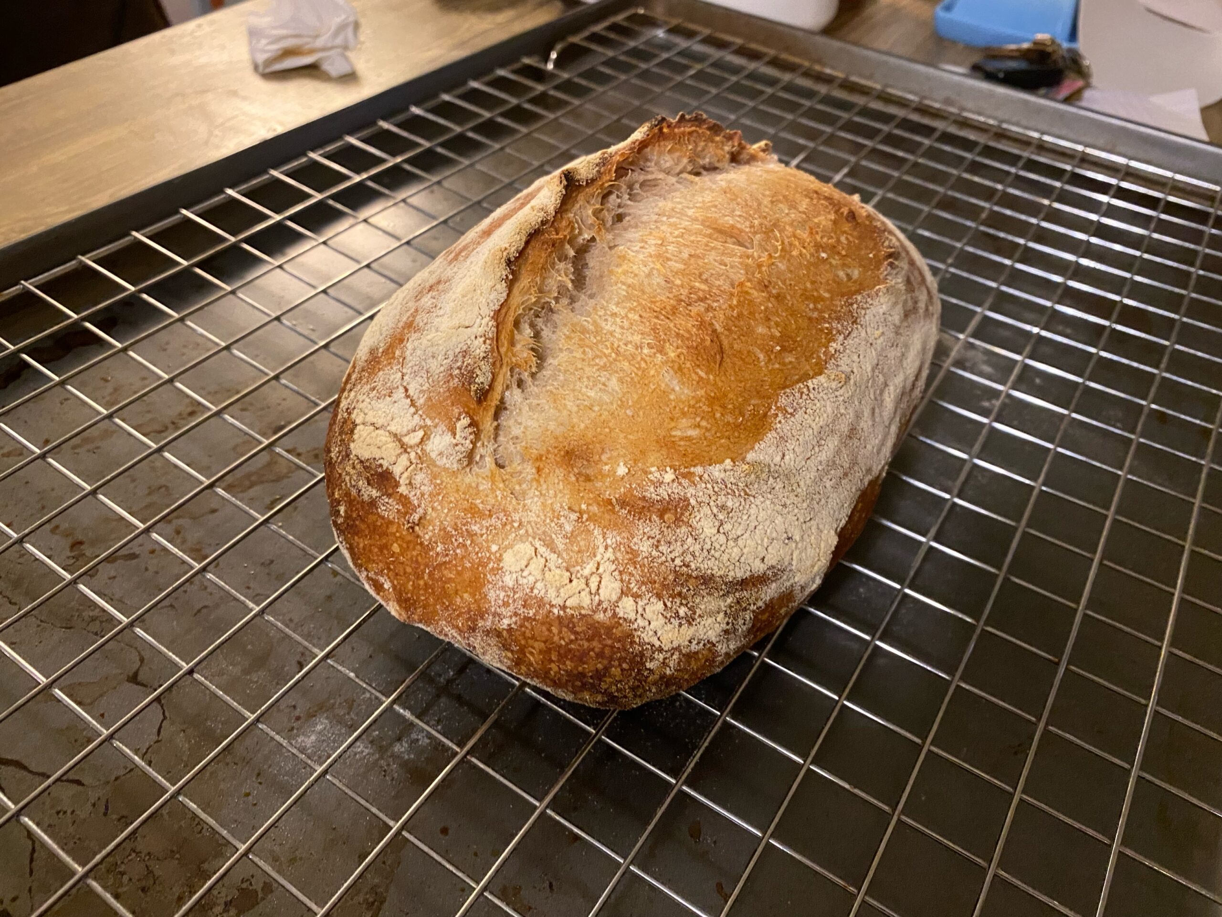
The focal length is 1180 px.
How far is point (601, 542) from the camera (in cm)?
39.8
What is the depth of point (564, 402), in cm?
41.3
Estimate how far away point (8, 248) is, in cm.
51.4
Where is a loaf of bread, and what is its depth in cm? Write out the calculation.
Location: (629, 413)
Edges: (380, 599), (889, 223)
Apparent size = sqrt((889 - 380)^2 + (599 - 223)^2) = 633 px
Real size: about 22.5 cm
Depth = focal length * real size / apparent size = 1180 * 22.5 / 633 = 41.9 cm
